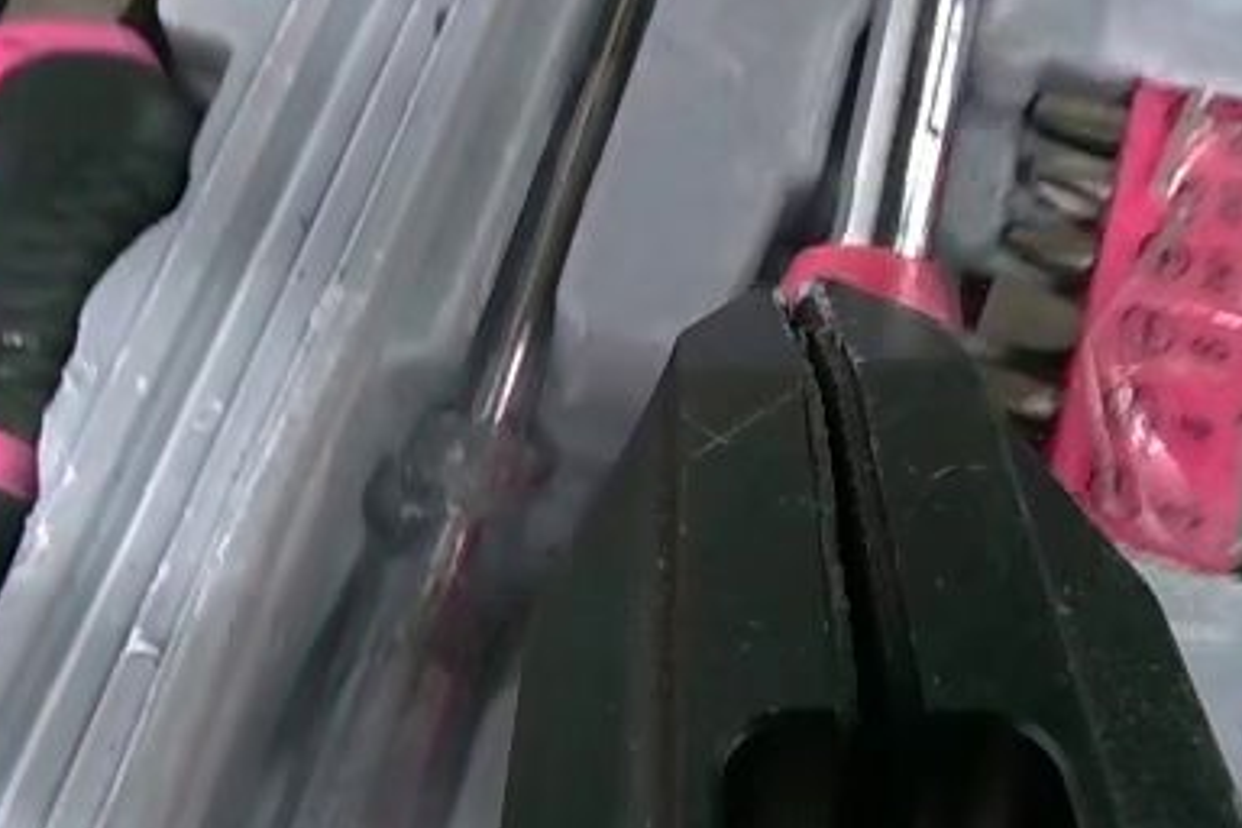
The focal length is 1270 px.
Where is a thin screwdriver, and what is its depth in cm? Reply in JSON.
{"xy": [441, 596], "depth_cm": 10.2}
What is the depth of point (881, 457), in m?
0.070
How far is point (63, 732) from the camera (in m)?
0.091
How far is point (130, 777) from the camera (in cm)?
9.1
